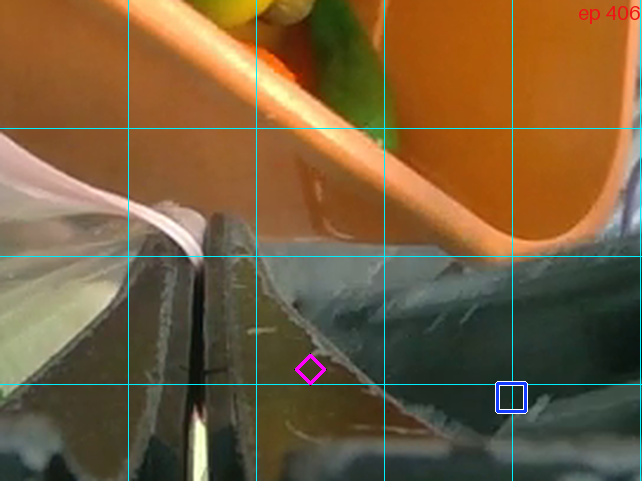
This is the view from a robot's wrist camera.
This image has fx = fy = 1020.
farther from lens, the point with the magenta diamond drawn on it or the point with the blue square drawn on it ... the point with the blue square drawn on it
